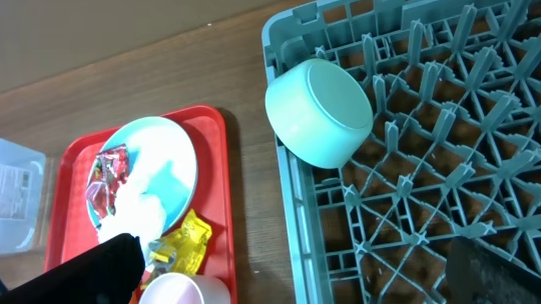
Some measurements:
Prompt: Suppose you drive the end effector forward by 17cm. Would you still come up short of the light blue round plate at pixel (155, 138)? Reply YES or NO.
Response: YES

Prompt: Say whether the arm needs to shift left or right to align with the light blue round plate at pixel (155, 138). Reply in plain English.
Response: To bring the tool in line with the light blue round plate at pixel (155, 138), nudge it left.

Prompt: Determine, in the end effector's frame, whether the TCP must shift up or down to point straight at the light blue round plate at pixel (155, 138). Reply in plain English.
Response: In the gripper's frame, pointing straight at the light blue round plate at pixel (155, 138) requires the gripper to move down.

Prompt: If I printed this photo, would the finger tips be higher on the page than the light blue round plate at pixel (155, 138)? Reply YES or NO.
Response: NO.

